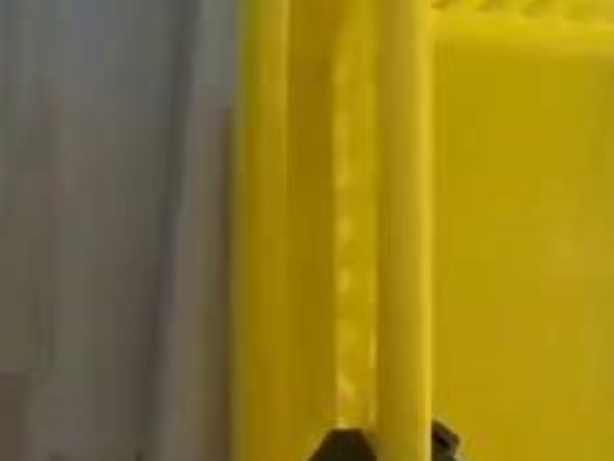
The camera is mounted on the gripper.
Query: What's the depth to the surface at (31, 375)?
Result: about 22.8 centimeters
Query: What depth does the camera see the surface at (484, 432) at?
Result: about 21.7 centimeters
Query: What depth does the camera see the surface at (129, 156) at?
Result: about 23.7 centimeters
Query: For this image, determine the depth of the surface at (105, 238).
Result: about 23.5 centimeters
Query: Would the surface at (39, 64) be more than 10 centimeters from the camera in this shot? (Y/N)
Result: Y
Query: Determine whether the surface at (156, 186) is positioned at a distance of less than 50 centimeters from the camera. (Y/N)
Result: Y
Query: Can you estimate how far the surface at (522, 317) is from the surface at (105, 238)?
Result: about 11.0 centimeters
